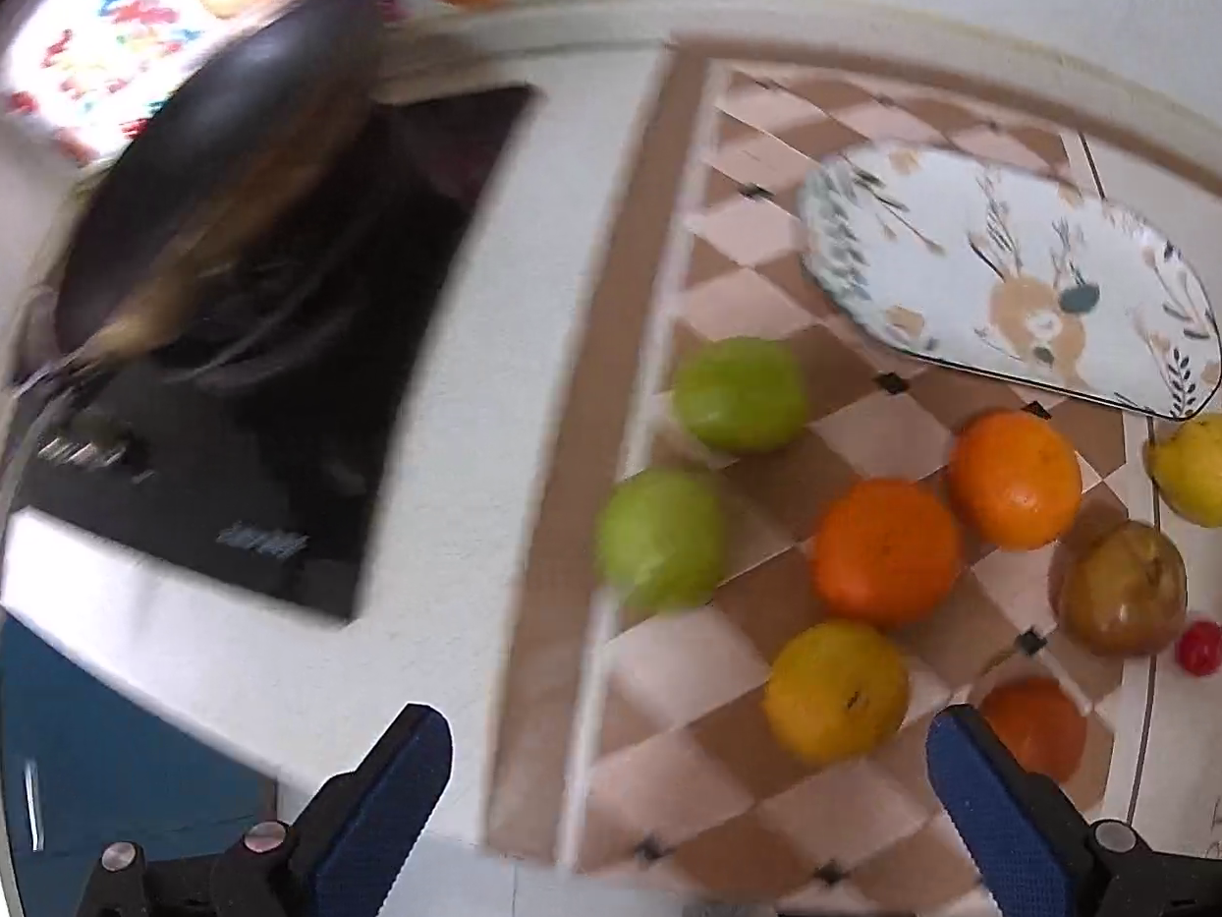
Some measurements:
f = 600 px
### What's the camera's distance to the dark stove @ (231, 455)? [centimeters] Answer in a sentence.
The range from the camera to the dark stove @ (231, 455) is 32.1 centimeters.

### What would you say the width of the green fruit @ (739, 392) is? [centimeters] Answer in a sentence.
The green fruit @ (739, 392) is roughly 5.9 centimeters across.

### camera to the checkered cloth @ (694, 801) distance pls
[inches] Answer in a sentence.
The checkered cloth @ (694, 801) lies at roughly 10.3 inches from the camera.

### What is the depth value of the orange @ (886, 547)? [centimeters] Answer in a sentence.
Relative to the camera, the orange @ (886, 547) sits at a depth of 23.3 centimeters.

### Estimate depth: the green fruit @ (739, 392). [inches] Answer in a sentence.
In camera coordinates, the green fruit @ (739, 392) has a depth of 10.0 inches.

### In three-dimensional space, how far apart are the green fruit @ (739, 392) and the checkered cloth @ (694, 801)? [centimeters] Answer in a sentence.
The estimated distance from the checkered cloth @ (694, 801) to the green fruit @ (739, 392) is 18.6 centimeters.

